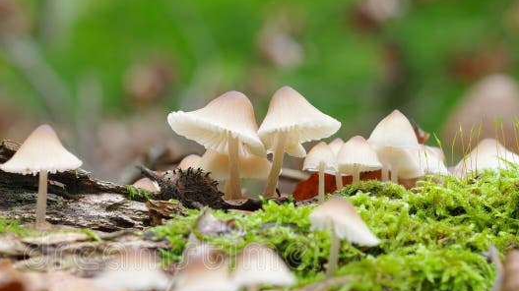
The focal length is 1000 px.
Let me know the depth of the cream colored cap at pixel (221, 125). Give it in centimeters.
Estimated at 29.6 cm.

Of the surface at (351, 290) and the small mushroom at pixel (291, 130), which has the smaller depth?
That's the surface at (351, 290).

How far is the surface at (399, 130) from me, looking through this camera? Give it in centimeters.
Depth: 29.9 cm.

